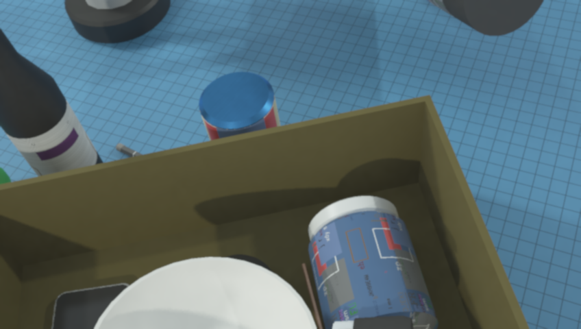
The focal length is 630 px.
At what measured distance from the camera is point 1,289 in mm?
551

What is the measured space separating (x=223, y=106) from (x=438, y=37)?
31.4cm

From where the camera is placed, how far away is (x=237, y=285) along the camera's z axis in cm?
48.6

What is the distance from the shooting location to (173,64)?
0.751 meters

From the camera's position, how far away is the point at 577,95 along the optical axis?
65.1cm

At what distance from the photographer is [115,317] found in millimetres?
454

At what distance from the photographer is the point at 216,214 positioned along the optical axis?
0.590 meters

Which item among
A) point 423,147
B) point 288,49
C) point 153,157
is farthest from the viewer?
point 288,49

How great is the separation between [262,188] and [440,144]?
166 mm

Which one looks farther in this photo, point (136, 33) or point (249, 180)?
point (136, 33)

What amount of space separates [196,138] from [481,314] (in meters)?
0.348

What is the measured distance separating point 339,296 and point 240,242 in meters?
0.151

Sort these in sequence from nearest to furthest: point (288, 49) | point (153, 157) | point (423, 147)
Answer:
point (153, 157) < point (423, 147) < point (288, 49)

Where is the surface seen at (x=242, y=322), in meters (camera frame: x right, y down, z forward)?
(-0.037, 0.121, 0.480)

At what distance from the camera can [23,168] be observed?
26.75 inches

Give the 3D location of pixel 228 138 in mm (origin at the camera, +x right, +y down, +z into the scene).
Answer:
(-51, -22, 514)

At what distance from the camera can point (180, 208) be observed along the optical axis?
572 millimetres

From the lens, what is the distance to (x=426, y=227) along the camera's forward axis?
1.892 ft

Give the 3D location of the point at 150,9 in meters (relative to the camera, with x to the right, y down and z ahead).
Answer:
(-0.172, -0.190, 0.770)

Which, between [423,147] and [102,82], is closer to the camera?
[423,147]

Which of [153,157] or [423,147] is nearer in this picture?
[153,157]

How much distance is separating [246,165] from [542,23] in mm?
406

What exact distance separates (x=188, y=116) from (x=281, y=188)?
17.9 centimetres
